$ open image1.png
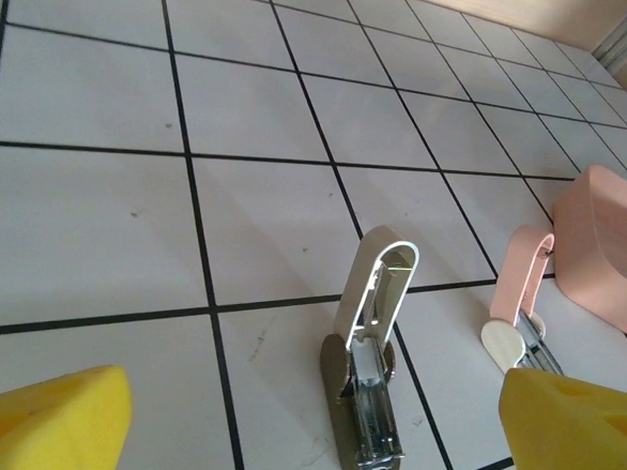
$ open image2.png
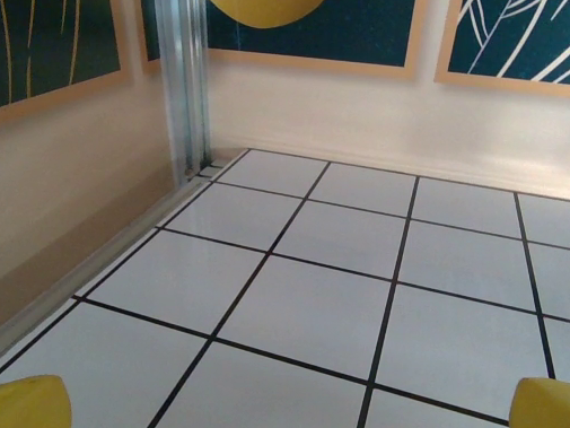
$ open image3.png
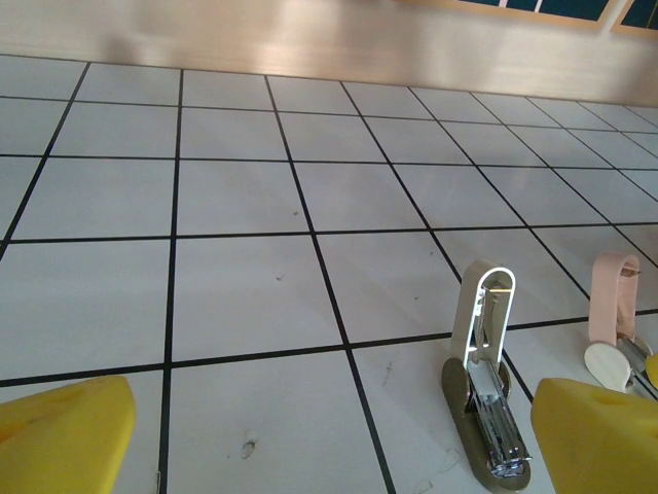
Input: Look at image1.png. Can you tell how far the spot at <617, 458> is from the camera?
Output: 61 mm.
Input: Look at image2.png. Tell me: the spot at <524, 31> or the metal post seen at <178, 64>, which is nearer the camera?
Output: The spot at <524, 31>.
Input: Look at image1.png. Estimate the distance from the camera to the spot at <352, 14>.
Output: 446 mm.
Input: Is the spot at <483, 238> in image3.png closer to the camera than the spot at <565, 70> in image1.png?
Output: Yep.
